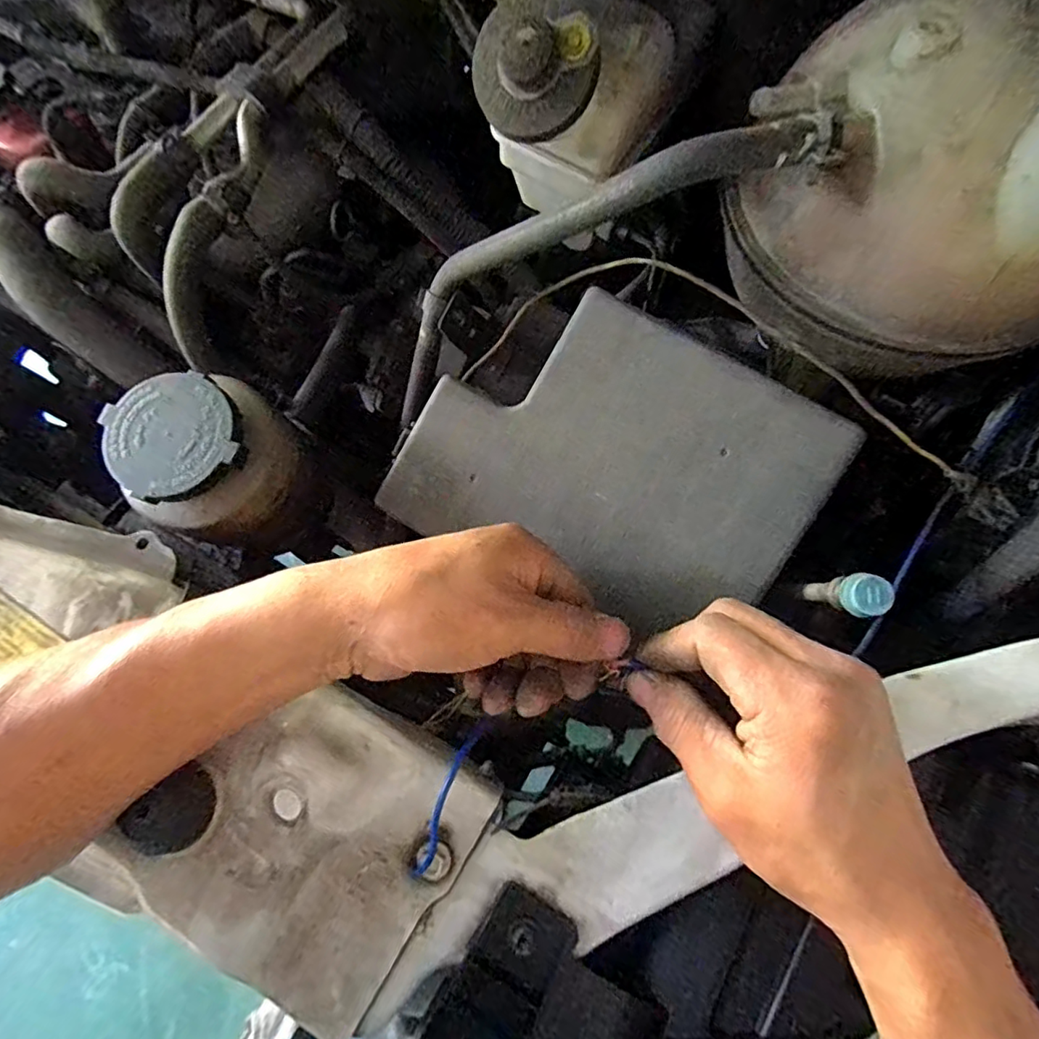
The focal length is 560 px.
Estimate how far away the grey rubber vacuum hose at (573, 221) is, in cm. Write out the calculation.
Edges: (400, 415), (811, 124)
Real span: about 28.4 cm
Apparent span = sqrt((811 - 400)^2 + (415 - 124)^2) = 504 px
Distance from the camera = focal length * real span / apparent span = 560 * 28.4 / 504 = 31.6 cm
